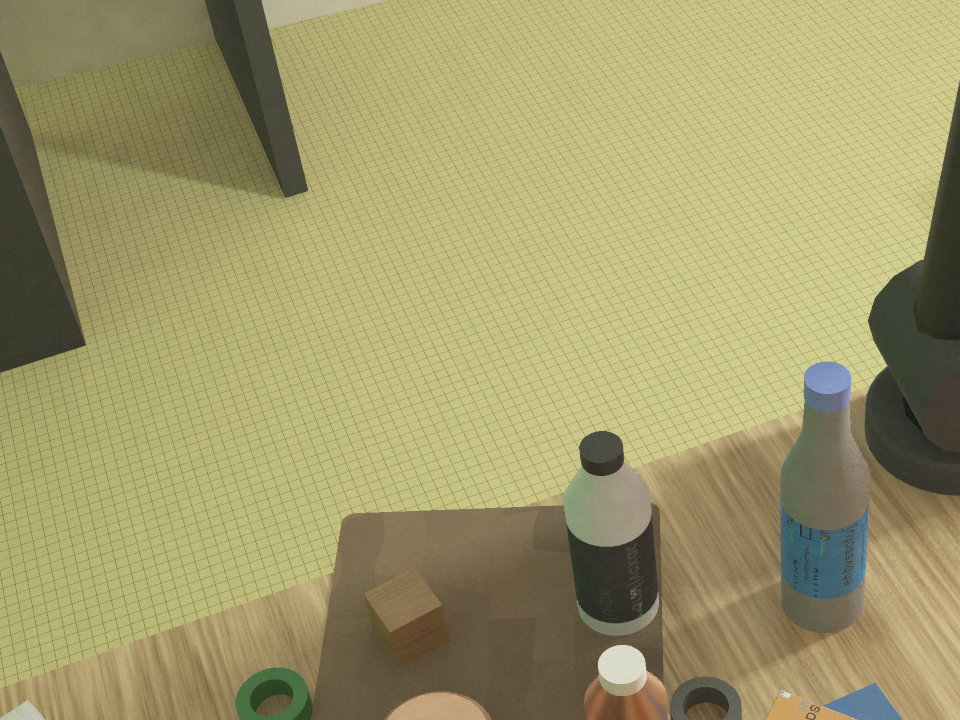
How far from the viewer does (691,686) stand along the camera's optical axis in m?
1.18

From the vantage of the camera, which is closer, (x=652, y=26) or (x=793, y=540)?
(x=793, y=540)

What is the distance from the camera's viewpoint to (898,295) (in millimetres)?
1285

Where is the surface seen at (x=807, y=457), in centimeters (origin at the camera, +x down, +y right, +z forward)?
(6.5, 21.8, 112.1)

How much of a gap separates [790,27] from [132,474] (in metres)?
1.48

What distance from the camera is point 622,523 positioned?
45.68 inches

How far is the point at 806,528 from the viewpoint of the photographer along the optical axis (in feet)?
3.77

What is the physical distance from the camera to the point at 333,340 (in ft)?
8.68

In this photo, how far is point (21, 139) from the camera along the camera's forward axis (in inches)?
110.24

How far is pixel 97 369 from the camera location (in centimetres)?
266.5

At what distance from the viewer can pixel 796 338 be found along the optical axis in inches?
99.15

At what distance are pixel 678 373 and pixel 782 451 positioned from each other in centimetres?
114.3

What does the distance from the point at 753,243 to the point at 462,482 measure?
0.65 m

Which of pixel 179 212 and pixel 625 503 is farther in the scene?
pixel 179 212

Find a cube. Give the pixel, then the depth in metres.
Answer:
(407, 617), 1.224 metres

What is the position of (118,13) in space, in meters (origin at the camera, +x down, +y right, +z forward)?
(-0.666, -0.695, 3.241)

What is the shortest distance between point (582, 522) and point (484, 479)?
4.029 feet

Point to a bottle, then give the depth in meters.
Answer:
[611, 539], 1.167 meters

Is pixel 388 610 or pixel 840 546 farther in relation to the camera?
pixel 388 610
